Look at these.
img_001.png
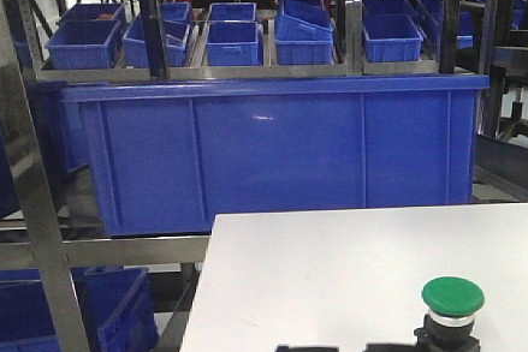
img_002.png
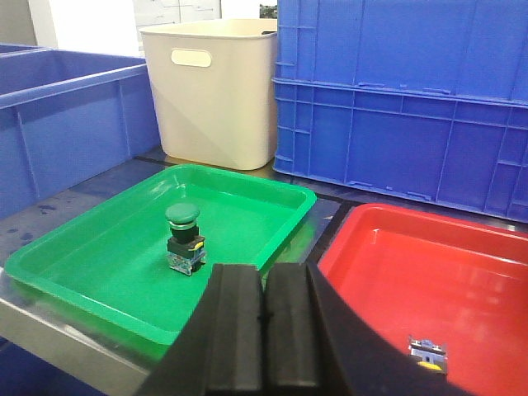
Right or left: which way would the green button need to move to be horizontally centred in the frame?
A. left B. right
B
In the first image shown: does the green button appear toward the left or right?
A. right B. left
A
